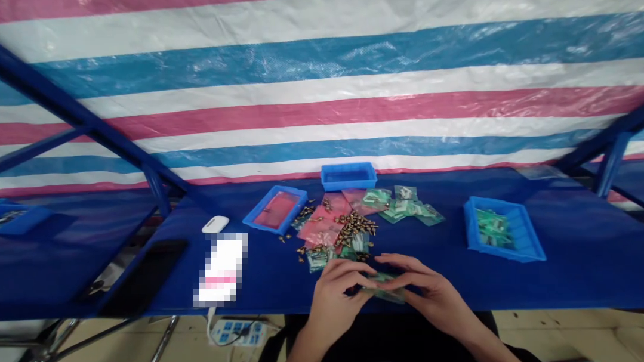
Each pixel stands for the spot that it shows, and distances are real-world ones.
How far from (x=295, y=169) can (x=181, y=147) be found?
30.3 cm

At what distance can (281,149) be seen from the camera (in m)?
0.518

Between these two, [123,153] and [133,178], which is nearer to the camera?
[123,153]

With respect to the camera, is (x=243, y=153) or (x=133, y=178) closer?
(x=243, y=153)

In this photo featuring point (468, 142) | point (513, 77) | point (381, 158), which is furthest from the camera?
point (381, 158)

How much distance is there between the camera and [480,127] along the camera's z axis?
1.412ft

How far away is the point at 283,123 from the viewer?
1.501 feet

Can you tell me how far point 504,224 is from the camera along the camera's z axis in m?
0.389

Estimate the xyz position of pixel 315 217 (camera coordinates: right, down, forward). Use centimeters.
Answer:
(-1.4, 11.4, 44.5)

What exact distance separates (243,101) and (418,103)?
38.5 centimetres

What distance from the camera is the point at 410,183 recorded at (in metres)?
0.622

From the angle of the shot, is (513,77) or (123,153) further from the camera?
(123,153)

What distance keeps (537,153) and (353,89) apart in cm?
56.8

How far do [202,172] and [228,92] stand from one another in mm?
323

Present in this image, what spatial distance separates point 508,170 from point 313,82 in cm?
67.0

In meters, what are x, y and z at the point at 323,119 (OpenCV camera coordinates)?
(0.004, -0.197, 0.443)

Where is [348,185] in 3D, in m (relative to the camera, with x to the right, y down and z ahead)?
(0.071, 0.014, 0.502)

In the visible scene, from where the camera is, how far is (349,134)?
0.478 m

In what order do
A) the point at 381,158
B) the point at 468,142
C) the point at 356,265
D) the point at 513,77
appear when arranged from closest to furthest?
the point at 356,265 < the point at 513,77 < the point at 468,142 < the point at 381,158

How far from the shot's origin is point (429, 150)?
49.5cm

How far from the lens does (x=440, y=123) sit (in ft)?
1.459

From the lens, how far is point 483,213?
410mm

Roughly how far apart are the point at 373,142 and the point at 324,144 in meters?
0.134
